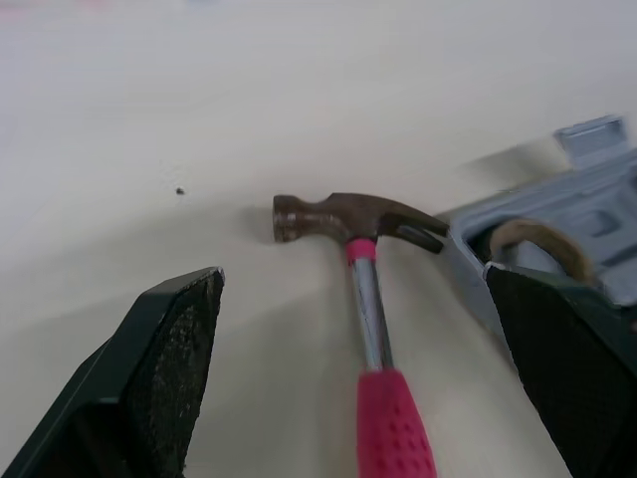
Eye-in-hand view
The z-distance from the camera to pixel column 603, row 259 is 16cm.
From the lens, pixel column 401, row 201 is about 19cm away.
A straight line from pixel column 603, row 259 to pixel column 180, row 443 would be 17cm long.
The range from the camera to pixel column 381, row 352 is 13cm.
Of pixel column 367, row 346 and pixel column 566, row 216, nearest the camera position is pixel column 367, row 346.
